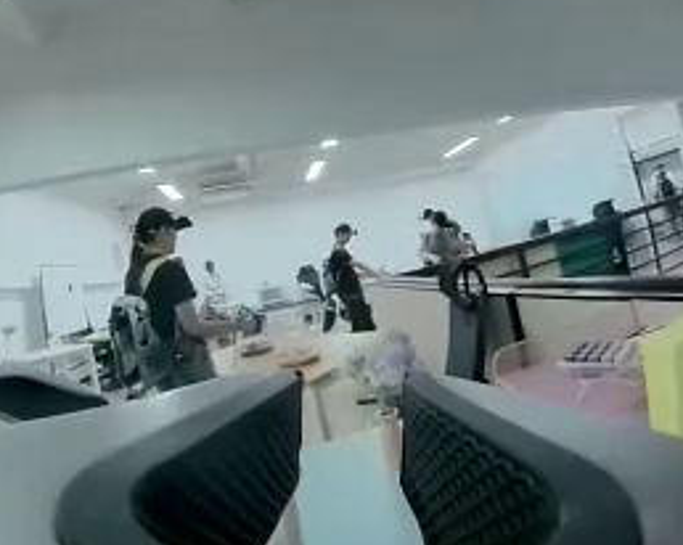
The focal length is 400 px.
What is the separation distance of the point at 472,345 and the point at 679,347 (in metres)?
0.907

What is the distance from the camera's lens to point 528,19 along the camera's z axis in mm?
2762

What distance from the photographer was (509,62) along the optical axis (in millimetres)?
2796

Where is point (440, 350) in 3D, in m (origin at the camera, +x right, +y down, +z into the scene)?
(0.481, 0.392, 1.955)

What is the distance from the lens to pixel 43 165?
2.348m

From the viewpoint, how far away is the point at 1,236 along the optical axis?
134.83 inches

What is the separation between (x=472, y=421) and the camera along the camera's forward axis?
8.7 cm

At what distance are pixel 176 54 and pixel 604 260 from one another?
406.3cm

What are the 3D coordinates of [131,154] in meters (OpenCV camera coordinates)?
(-1.449, -0.750, 2.456)

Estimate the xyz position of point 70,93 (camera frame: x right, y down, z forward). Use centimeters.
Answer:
(-196.6, -117.6, 233.1)

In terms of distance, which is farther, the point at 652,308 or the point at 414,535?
the point at 652,308

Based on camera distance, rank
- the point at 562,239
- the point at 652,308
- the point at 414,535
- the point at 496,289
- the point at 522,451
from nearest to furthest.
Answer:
1. the point at 522,451
2. the point at 414,535
3. the point at 652,308
4. the point at 496,289
5. the point at 562,239

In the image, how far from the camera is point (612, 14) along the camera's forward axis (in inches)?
113.39

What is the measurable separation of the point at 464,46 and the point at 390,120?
0.920m

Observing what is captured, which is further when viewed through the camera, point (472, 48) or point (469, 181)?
point (469, 181)

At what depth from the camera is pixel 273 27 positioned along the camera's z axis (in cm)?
250.9

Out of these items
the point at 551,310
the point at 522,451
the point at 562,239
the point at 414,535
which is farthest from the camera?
the point at 562,239

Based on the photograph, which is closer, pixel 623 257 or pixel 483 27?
pixel 483 27

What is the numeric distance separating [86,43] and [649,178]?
234.67 inches

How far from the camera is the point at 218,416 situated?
8.8 cm

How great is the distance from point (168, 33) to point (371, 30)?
1535 mm

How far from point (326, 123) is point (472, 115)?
1.158 m

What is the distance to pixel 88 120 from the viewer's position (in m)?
2.379
